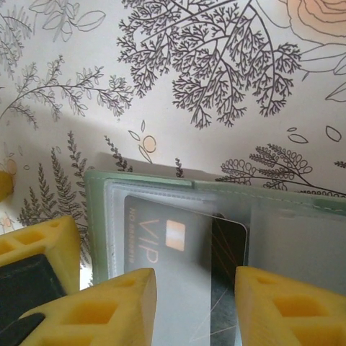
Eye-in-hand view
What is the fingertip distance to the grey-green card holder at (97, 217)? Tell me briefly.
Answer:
6.7 cm away.
